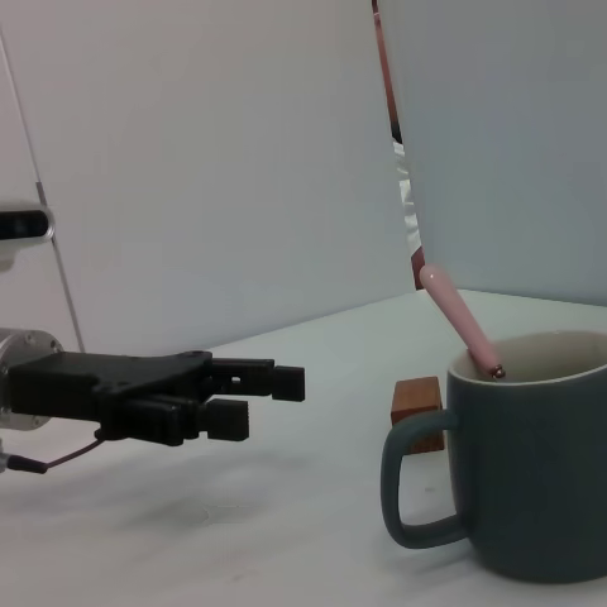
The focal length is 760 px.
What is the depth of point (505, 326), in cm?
75.7
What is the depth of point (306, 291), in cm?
93.1
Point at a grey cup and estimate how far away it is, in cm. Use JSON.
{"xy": [558, 464], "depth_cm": 30.2}
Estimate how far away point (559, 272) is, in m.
0.813
